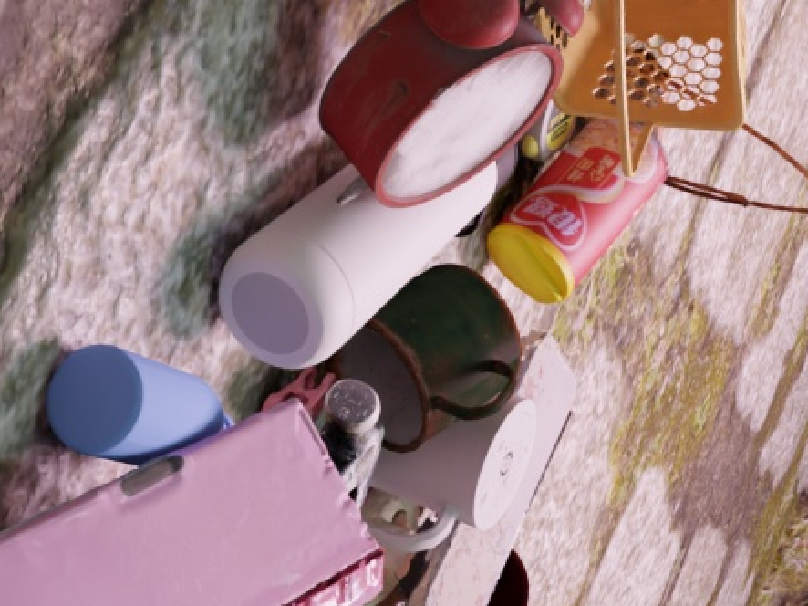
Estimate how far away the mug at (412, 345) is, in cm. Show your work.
Edge pixels: (382, 420), (515, 319)
Physical span across the line of sight ≈ 9.3 cm
Span in pixels = √((515 − 382)² + (420 − 319)²) = 167 px
Focal length ≈ 1670 px
Distance from the camera = focal length × physical span / span in pixels = 1670 × 9.3 / 167 = 93.0 cm
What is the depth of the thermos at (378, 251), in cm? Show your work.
Edge pixels: (271, 366), (513, 148)
Physical span across the line of sight ≈ 17.3 cm
Span in pixels = √((513 − 271)² + (366 − 148)²) = 326 px
Distance from the camera = focal length × physical span / span in pixels = 1670 × 17.3 / 326 = 88.6 cm
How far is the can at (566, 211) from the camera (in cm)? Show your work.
Edge pixels: (649, 129), (514, 285)
Physical span across the line of sight ≈ 13.8 cm
Span in pixels = √((649 − 514)² + (285 − 129)²) = 206 px
Distance from the camera = focal length × physical span / span in pixels = 1670 × 13.8 / 206 = 111.9 cm
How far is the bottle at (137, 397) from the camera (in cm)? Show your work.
Edge pixels: (55, 364), (230, 426)
Physical span across the line of sight ≈ 8.4 cm
Span in pixels = √((230 − 55)² + (426 − 364)²) = 186 px
Distance from the camera = focal length × physical span / span in pixels = 1670 × 8.4 / 186 = 75.4 cm
